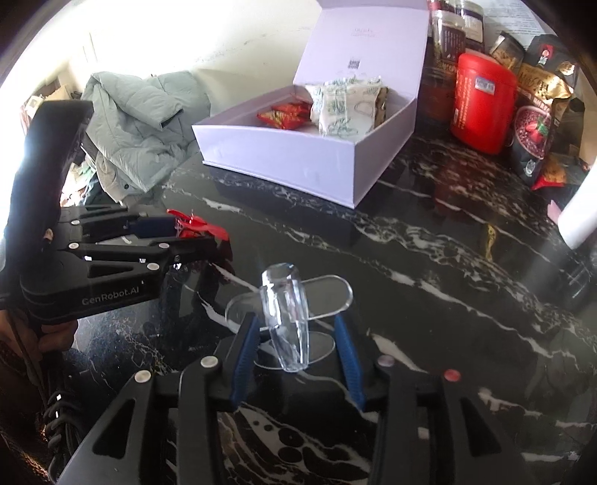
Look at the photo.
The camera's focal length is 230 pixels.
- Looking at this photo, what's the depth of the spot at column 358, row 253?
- 15.9 cm
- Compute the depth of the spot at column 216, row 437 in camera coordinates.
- 4.7 cm
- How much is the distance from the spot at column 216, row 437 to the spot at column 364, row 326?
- 10.2 cm
